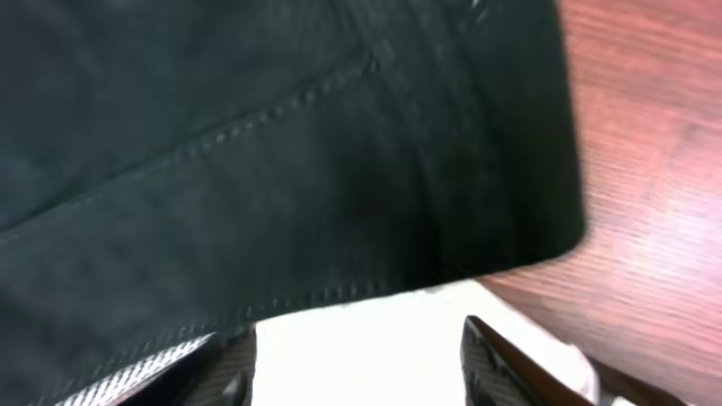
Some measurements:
Q1. What distance separates the spot at (607, 33) from the spot at (610, 82)? Report lengths in cm. Round it. Just the number.
A1. 2

Q2. I'm wondering how far the spot at (584, 150) is from the spot at (677, 250). Report lengths in cm. Round it. Just the number.
A2. 6

Q3. how far apart the spot at (292, 334) and the spot at (282, 374)
Report lengths in cm. Round it. Just the number.
A3. 2

Q4. Is the separation between the spot at (292, 334) and the camera under 7 centimetres?
A4. no

